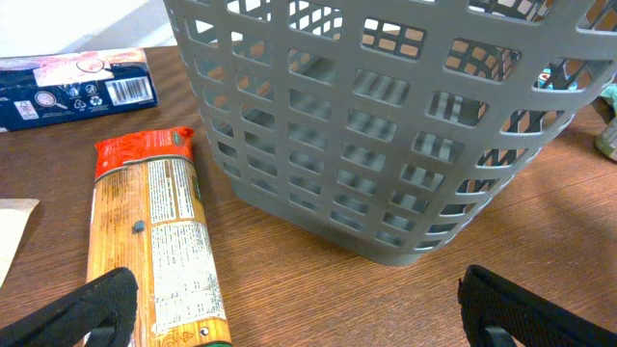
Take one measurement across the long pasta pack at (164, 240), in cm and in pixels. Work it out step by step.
Actual size ≈ 8.7 cm
Opposite edges: (88, 255), (207, 233)
Apparent size = √((207 − 88)² + (255 − 233)²) = 121 px
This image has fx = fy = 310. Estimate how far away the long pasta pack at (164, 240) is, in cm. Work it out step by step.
Depth = focal length × actual size ÷ apparent size = 310 × 8.7 ÷ 121 = 22.3 cm
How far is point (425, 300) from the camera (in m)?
0.246
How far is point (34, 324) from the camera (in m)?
0.062
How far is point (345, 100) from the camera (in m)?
0.156
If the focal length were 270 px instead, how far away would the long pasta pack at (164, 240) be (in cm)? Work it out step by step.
Depth = focal length × actual size ÷ apparent size = 270 × 8.7 ÷ 121 = 19.4 cm
